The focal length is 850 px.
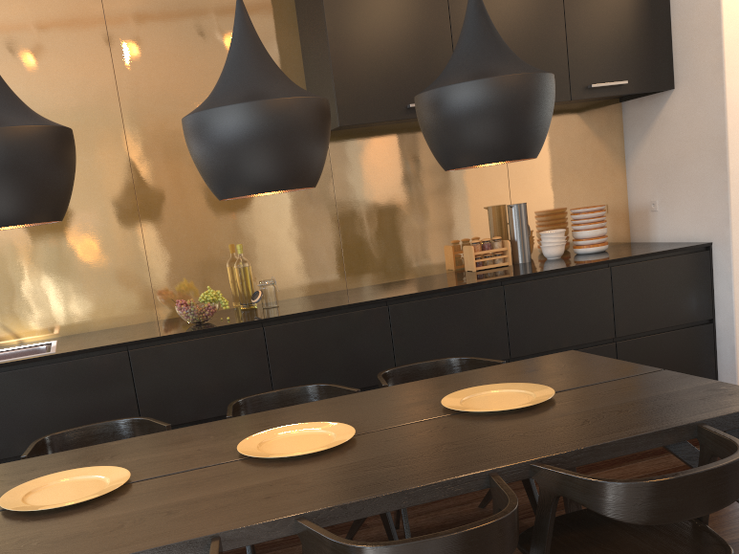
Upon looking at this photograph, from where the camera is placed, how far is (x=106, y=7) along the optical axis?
4.33m

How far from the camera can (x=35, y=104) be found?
167 inches

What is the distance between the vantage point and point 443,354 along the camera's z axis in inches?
167

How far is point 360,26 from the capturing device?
4.28 metres

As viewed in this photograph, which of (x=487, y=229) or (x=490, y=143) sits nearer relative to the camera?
(x=490, y=143)

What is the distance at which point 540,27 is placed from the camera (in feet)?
15.1

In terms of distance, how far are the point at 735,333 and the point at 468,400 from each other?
2.53 m

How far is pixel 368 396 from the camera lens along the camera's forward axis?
298 centimetres

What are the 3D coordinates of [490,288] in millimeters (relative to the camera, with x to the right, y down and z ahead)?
(611, 62, 4324)

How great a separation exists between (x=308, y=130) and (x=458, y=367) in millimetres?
1580

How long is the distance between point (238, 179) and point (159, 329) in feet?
6.47

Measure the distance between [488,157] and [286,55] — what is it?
2439mm

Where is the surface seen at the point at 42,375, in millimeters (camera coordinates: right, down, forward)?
(-1432, 427, 3613)

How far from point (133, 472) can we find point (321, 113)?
45.0 inches

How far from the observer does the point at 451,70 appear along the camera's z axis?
254 cm

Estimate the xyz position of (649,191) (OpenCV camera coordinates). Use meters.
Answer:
(1.65, -0.49, 5.20)

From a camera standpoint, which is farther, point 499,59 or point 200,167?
point 499,59

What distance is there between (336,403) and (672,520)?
4.34ft

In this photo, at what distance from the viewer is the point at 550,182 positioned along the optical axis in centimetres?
521

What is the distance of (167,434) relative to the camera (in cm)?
278

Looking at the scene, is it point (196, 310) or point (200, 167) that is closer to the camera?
point (200, 167)

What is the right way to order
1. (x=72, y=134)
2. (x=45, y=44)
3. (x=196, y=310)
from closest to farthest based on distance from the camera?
1. (x=72, y=134)
2. (x=196, y=310)
3. (x=45, y=44)

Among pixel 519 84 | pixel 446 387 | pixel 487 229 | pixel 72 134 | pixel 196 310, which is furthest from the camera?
pixel 487 229
